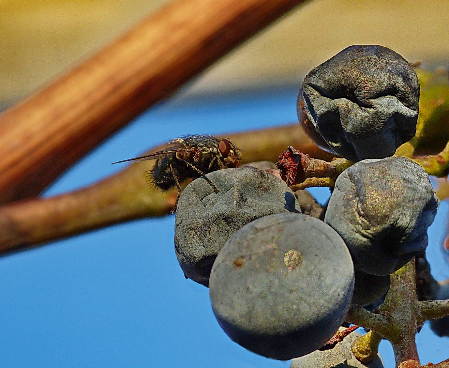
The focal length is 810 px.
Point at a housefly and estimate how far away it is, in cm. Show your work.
Location: (190, 161)
Edge pixels: (113, 162), (237, 148)
Size in pixels = sqrt((237 - 113)**2 + (162 - 148)**2) = 125 px
Physical size ~ 1.2 cm
Distance = focal length * physical size / size in pixels = 810 * 1.2 / 125 = 7.8 cm
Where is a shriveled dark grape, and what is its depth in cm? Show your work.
Location: (282, 284)
Edge pixels: (237, 342), (329, 226)
Size in pixels = sqrt((329 - 237)**2 + (342 - 226)**2) = 148 px
Physical size ~ 1.1 cm
Distance = focal length * physical size / size in pixels = 810 * 1.1 / 148 = 6.0 cm
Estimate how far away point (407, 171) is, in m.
0.065
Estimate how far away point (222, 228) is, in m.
0.069
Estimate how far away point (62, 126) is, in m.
0.047
